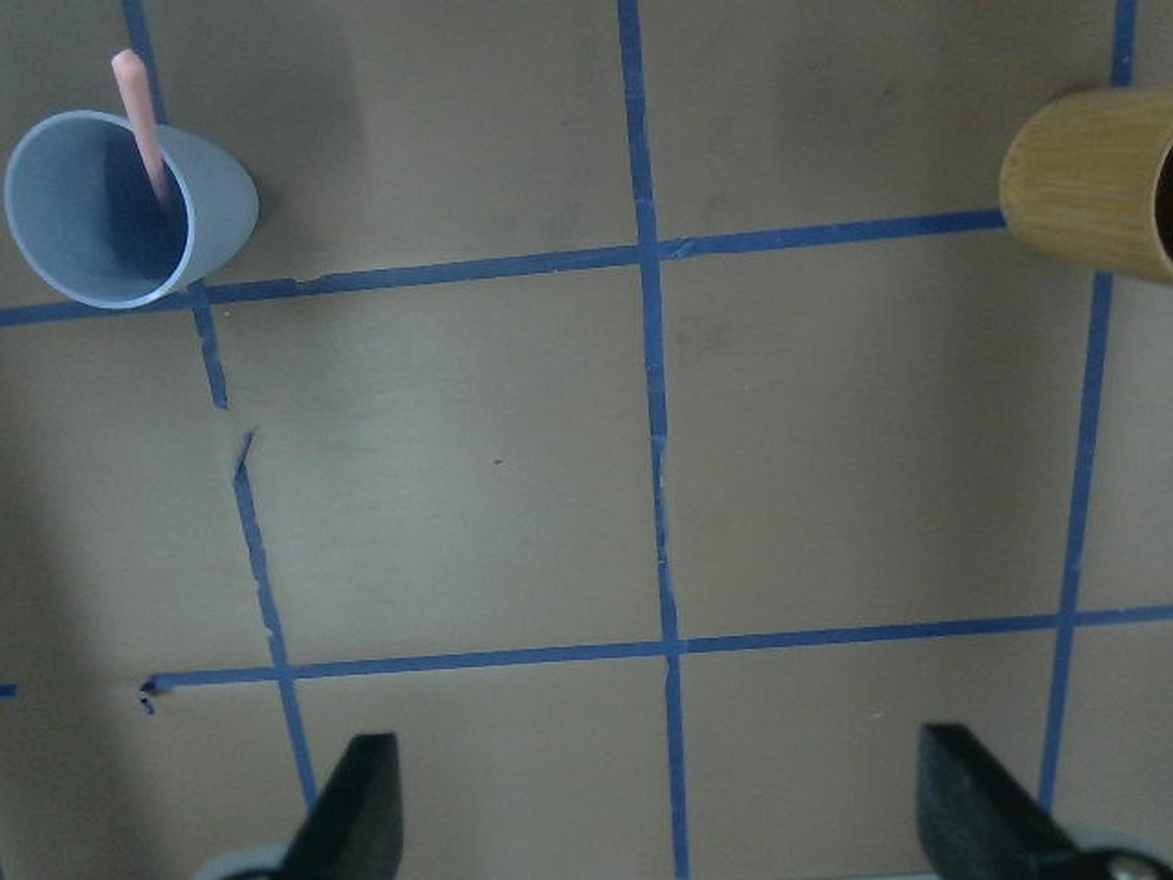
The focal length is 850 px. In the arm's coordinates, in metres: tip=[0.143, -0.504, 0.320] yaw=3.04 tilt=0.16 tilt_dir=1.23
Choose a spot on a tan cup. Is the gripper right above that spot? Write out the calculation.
Tan cup: pixel (1085, 197)
Going straight down, the gripper lands at: (633, 392)
Offset right in the picture ~ 0.189 m
Offset up in the picture ~ 0.100 m
Picture right, in the arm's axes = (cos(yaw), sin(yaw)) = (cos(3.04), sin(3.04)) = (-0.995, 0.101)
Picture up, in the arm's axes = (-sin(yaw), cos(yaw)) = (-0.101, -0.995)
Move = offset right * picture right + offset up * picture up = 0.189 * (-0.995, 0.101) + 0.100 * (-0.101, -0.995) = (-0.198, -0.080) m
New position = tip + move = (0.143, -0.504) + (-0.198, -0.080) = (-0.055, -0.584) m
Length of the move = sqrt((-0.198)**2 + (-0.080)**2) = 0.214 m
Lined up (within 0.02 m)? 0.214 >= 0.02, so no
